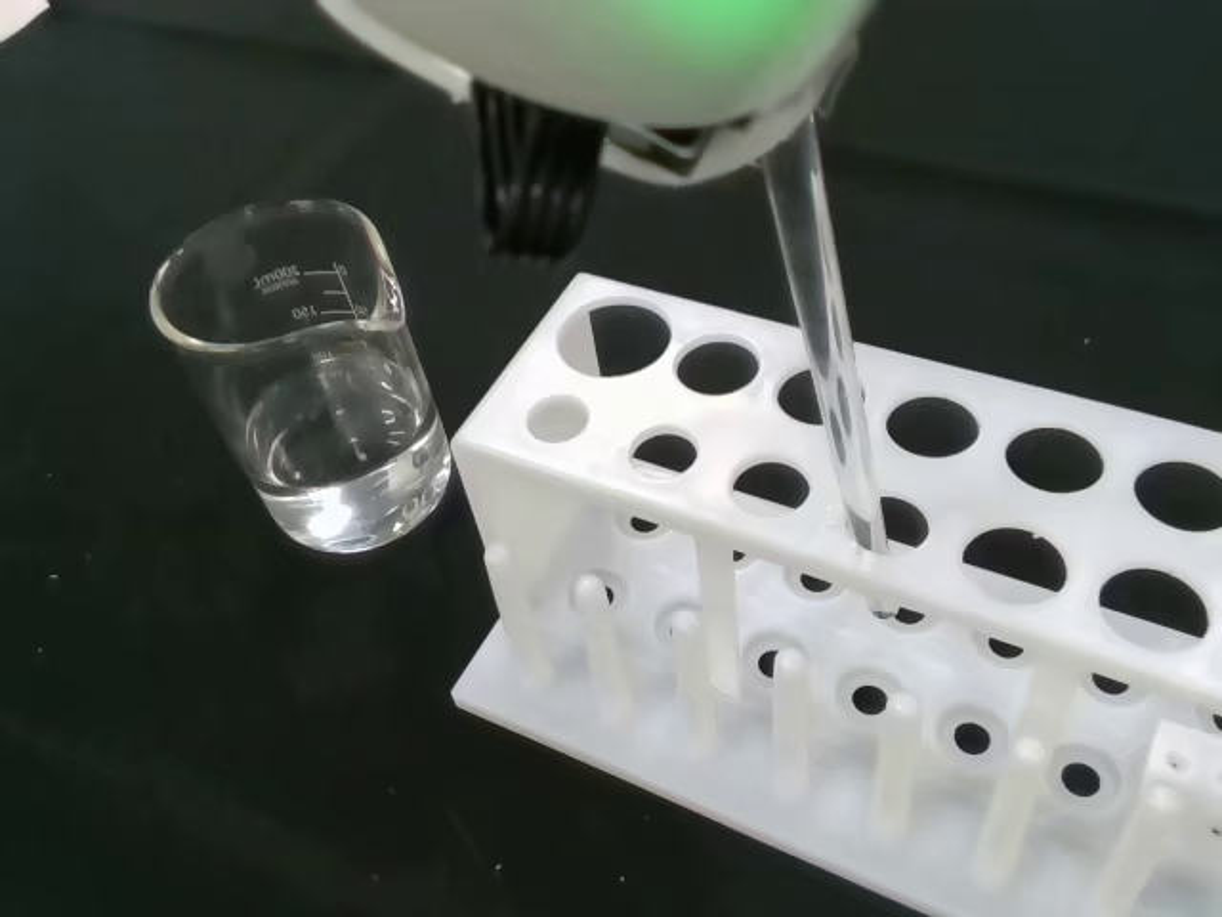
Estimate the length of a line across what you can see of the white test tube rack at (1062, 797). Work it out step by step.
Physical span: about 13.3 cm
Opposite edges: (792, 855), (916, 360)
Span in pixels = sqrt((916 - 792)^2 + (855 - 360)^2) = 510 px
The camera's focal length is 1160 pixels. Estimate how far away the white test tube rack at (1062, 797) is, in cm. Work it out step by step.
Depth = focal length * physical span / span in pixels = 1160 * 13.3 / 510 = 30.3 cm
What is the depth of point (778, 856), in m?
0.31
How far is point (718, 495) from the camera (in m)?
0.28
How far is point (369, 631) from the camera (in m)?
0.37
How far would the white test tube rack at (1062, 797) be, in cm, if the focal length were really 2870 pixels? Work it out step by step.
Depth = focal length * physical span / span in pixels = 2870 * 13.3 / 510 = 74.8 cm
